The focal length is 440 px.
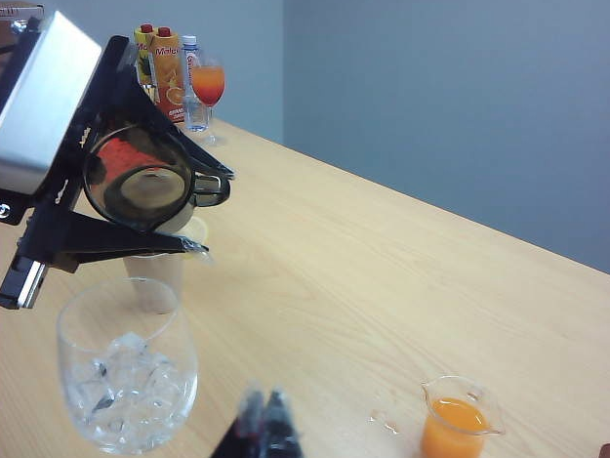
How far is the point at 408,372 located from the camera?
1.564 feet

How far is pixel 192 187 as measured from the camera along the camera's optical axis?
0.266 meters

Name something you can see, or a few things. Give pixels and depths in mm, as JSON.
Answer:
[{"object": "ice-filled goblet", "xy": [125, 371], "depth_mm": 255}, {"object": "smoky measuring cup", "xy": [140, 186], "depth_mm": 261}]

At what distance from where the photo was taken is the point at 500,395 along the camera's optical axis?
453 mm

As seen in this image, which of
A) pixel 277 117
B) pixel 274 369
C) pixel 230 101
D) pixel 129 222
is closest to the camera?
pixel 129 222

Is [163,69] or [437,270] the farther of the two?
[163,69]

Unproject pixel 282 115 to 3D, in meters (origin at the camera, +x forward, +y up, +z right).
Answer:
(2.489, 0.635, -0.126)

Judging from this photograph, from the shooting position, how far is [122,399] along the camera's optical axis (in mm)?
252

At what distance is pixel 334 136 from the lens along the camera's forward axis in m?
2.219

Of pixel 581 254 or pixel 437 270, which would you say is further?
pixel 581 254

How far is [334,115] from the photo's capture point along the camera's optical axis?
7.133 feet

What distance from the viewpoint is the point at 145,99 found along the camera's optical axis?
0.856ft

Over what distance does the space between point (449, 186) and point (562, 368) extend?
134.5 cm

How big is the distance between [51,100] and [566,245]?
1.620 metres

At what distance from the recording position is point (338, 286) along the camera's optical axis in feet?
1.992

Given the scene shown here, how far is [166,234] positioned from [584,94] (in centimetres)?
142.8

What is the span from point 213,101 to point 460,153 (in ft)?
3.319

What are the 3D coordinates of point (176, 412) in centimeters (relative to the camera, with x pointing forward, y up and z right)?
(27.0, -11.1, -7.8)
